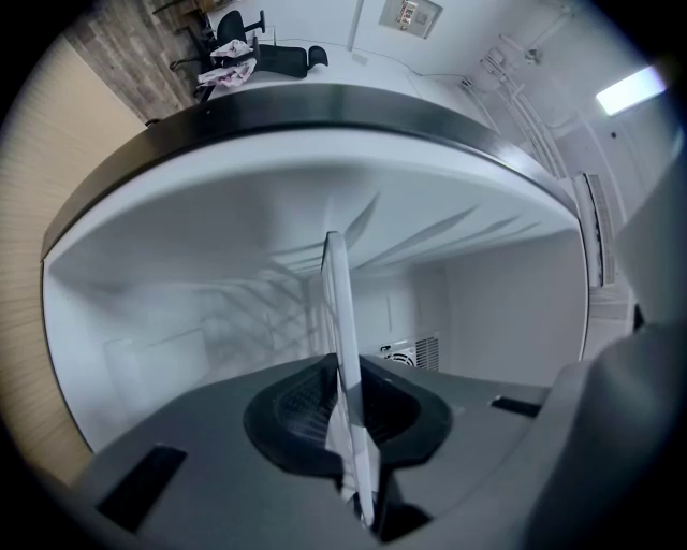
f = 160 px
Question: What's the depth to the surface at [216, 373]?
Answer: About 18.2 centimetres.

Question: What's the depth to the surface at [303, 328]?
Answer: About 22.0 centimetres.

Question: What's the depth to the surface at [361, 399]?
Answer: About 8.1 centimetres.

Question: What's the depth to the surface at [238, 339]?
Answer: About 20.1 centimetres.

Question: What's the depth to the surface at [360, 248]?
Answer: About 11.6 centimetres.

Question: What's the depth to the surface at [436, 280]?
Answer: About 25.7 centimetres.

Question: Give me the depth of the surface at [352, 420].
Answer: About 8.0 centimetres.

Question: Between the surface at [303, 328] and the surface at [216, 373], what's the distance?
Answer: About 15.4 centimetres.

